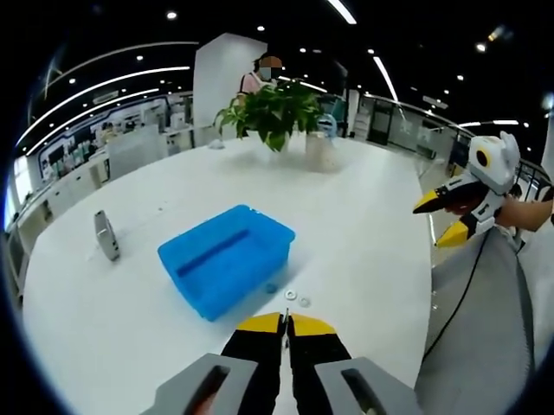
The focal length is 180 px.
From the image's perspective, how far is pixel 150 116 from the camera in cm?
194.9

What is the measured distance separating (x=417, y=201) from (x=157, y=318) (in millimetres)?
750

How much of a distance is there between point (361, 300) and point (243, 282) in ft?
0.535

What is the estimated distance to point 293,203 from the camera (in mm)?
431

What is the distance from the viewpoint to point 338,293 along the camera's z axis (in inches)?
9.35

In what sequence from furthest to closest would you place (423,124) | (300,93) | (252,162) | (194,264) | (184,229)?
(423,124), (252,162), (300,93), (184,229), (194,264)

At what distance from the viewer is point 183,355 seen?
14.6 centimetres

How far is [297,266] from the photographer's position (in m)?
0.276

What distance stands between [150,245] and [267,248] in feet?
0.769

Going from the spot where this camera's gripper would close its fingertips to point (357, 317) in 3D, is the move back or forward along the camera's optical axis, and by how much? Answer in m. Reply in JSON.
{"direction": "forward", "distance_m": 0.090}

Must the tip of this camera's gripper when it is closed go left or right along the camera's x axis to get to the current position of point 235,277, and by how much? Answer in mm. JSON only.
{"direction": "left", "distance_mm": 62}

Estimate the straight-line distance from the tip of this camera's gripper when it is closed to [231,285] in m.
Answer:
0.102

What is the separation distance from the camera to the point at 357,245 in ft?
1.051

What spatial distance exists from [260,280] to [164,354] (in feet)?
0.560

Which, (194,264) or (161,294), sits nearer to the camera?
(161,294)

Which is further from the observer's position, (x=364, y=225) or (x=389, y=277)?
(x=364, y=225)

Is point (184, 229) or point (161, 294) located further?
point (184, 229)

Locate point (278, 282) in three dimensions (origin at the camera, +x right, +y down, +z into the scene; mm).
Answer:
(-12, 83, 250)

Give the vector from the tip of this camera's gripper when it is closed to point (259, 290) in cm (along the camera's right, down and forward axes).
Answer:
(-4.1, 3.2, 12.2)

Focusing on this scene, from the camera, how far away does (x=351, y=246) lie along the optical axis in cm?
31.7

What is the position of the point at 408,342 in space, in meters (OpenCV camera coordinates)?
(0.162, 0.159, 0.164)

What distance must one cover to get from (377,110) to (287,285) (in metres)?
6.144

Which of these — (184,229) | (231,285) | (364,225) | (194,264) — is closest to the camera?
(231,285)

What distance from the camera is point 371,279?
25.7 cm

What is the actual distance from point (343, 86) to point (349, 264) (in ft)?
6.654

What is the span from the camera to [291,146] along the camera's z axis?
940 millimetres

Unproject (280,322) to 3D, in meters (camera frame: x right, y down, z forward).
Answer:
(-0.004, 0.056, 0.092)
